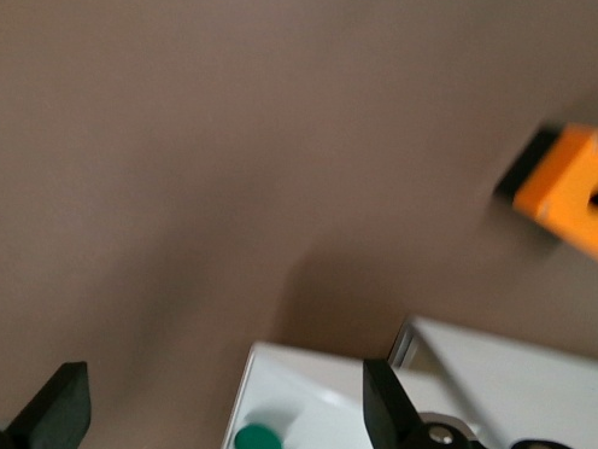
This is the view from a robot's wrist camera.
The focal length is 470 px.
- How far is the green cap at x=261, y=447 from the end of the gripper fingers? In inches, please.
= 11.3
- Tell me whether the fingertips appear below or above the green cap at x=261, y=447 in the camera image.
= above
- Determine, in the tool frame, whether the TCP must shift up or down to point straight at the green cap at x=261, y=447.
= down
